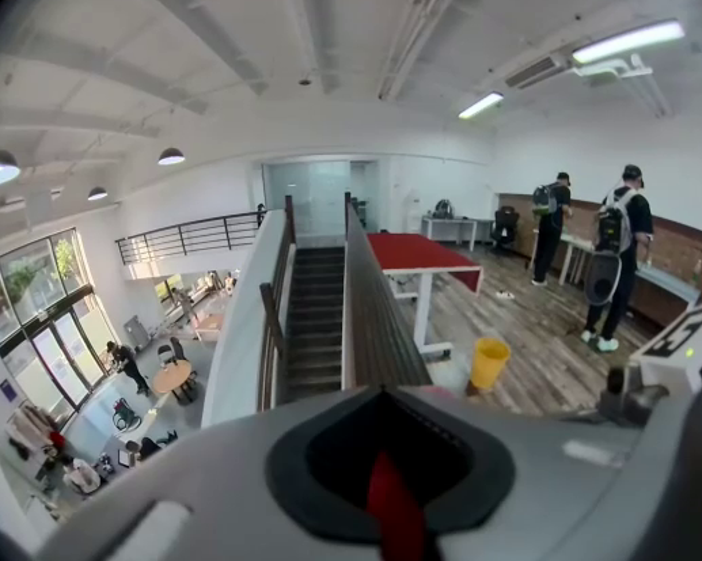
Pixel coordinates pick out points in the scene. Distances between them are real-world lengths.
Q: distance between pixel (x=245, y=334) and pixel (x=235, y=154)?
It's about 3.642 metres.

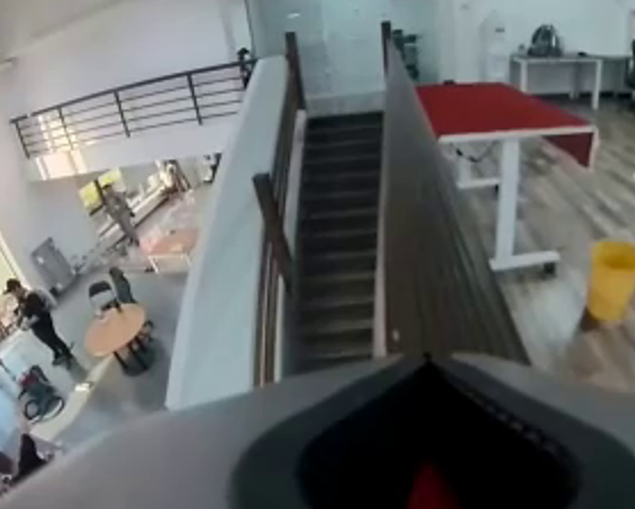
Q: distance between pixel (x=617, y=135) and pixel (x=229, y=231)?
It's about 3.433 metres.

